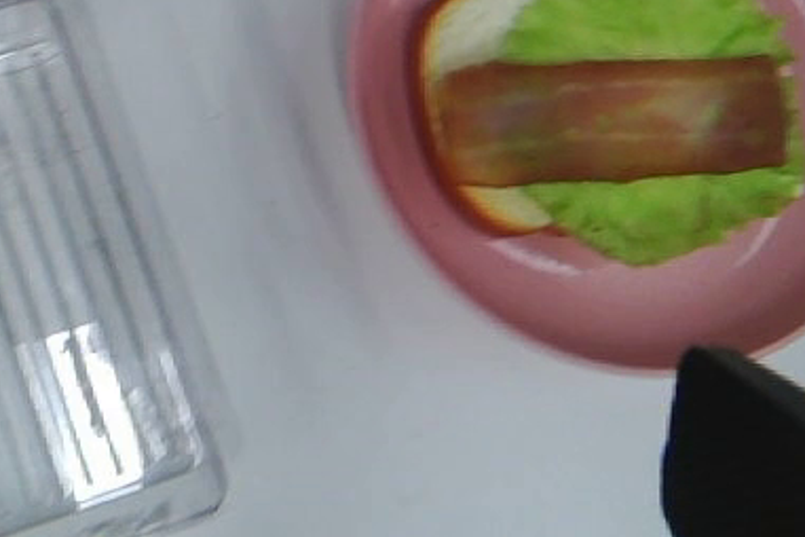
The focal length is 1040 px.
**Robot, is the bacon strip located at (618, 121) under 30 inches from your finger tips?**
yes

